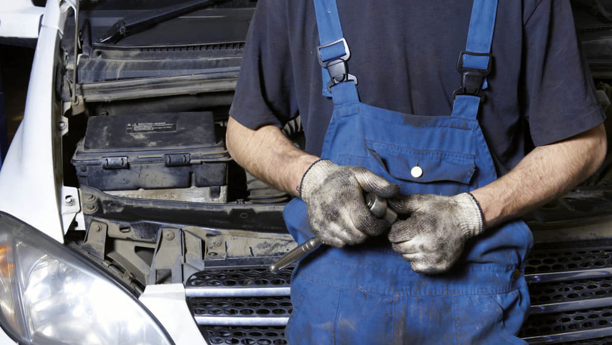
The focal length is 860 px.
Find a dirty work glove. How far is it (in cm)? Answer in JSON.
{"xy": [343, 202], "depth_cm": 122.9}
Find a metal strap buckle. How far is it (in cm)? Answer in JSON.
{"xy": [336, 64], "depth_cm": 134.9}
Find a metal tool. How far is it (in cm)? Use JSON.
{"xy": [315, 242], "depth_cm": 128.6}
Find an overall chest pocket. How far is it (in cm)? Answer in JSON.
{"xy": [417, 168], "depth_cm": 130.3}
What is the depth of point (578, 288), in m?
1.498
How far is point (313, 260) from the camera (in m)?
1.342
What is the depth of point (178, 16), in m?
1.944
